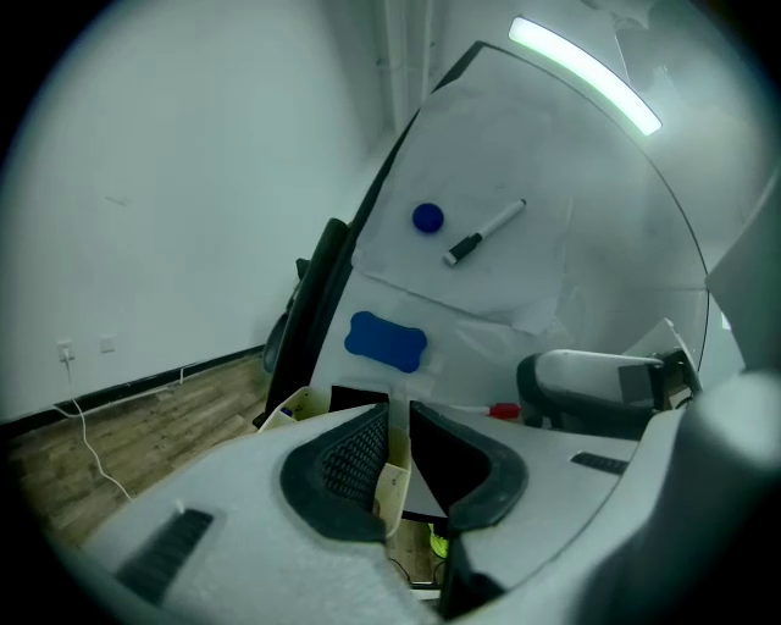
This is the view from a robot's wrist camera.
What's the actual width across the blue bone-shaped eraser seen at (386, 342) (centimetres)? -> 3.8
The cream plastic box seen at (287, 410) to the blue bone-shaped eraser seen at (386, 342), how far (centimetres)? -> 10.9
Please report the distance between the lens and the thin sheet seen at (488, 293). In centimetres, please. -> 16.2
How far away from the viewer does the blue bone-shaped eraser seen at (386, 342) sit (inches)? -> 6.4
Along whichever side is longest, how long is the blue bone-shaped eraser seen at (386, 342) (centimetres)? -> 6.8
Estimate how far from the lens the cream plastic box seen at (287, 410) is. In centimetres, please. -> 13.9
